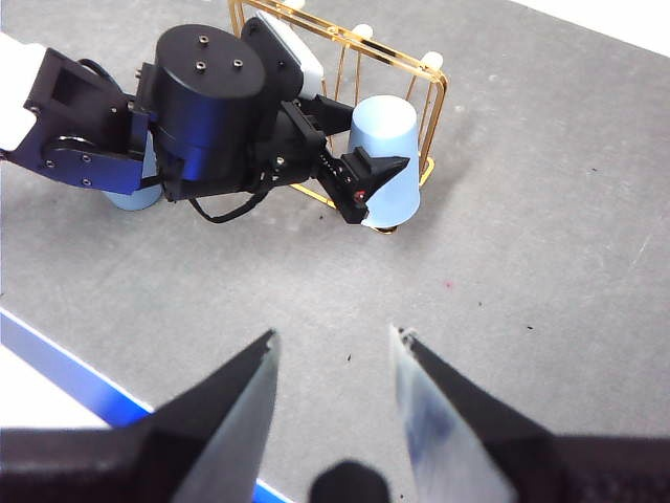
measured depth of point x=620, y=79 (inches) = 26.1
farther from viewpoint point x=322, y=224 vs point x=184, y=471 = point x=322, y=224
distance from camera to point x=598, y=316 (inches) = 18.9
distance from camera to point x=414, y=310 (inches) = 18.7
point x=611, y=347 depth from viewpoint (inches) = 18.3
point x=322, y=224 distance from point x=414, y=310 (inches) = 5.4
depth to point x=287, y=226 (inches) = 20.3
